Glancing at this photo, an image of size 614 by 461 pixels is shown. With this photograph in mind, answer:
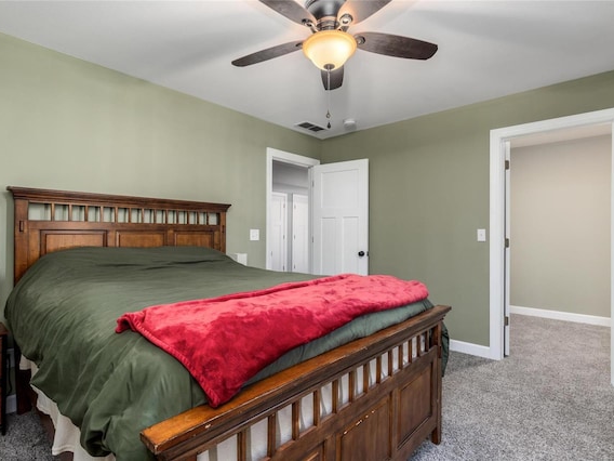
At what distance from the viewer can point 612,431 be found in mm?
2082

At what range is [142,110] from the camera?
291 centimetres

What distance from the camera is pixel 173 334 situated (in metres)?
0.96

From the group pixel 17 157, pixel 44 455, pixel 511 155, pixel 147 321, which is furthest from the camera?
pixel 511 155

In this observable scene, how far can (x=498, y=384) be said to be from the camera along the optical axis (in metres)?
2.71

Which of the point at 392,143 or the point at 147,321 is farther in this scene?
the point at 392,143

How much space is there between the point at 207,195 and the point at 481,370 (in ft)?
9.79

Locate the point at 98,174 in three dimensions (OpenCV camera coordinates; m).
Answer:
(-1.64, -0.44, 2.65)

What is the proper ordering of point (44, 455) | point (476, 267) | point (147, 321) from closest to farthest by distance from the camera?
point (147, 321) → point (44, 455) → point (476, 267)

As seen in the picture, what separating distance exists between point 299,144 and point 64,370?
367 centimetres

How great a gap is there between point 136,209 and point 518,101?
3543mm

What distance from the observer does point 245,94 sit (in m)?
3.22

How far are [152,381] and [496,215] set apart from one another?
3320mm

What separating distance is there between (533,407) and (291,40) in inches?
117

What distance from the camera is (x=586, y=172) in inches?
180

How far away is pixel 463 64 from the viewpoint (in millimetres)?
2655

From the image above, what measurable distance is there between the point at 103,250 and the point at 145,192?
748 millimetres

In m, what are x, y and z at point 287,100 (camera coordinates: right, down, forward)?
(-0.20, -1.27, 3.34)

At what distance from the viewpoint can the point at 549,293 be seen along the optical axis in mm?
4841

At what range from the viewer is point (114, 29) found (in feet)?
7.21

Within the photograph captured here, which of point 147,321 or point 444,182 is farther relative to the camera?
point 444,182

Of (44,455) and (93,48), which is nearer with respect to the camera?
(44,455)

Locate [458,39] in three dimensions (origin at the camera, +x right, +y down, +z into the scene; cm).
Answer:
(100, -127, 230)
